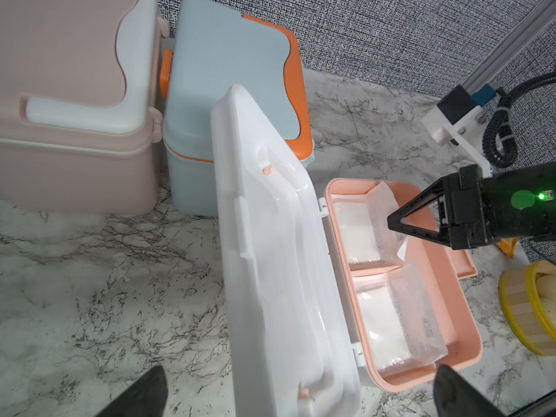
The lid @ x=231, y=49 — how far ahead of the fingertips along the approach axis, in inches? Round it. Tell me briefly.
For the fingertips to be even with the lid @ x=231, y=49, the arm must advance 11 in.

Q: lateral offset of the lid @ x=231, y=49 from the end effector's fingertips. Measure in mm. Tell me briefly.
Lining my fingers up with the lid @ x=231, y=49 takes a sideways move of 70 mm left.

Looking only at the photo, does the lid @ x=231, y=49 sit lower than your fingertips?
No.

